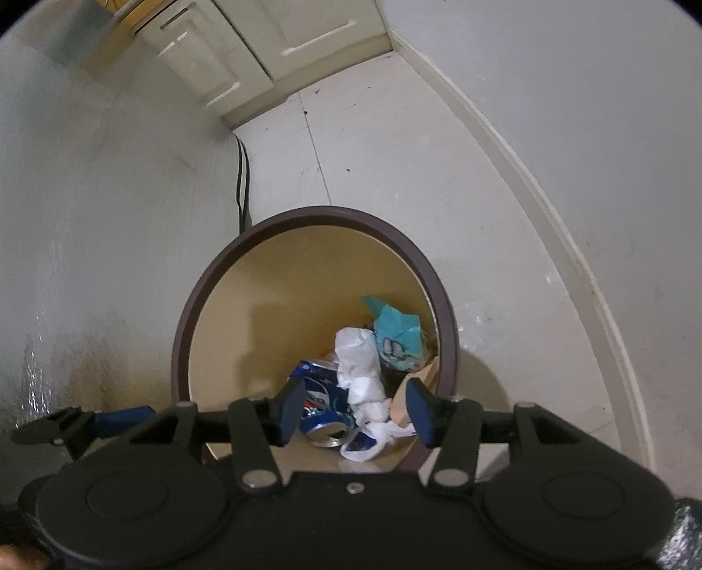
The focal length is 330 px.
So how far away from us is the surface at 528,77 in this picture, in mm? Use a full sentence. The camera is separated from the surface at 528,77 by 273 millimeters.
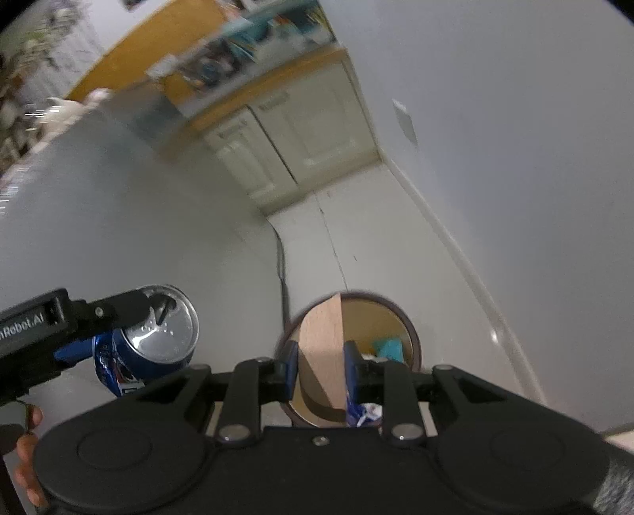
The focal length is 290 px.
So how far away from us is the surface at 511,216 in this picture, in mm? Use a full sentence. The camera is separated from the surface at 511,216 by 367 millimeters.
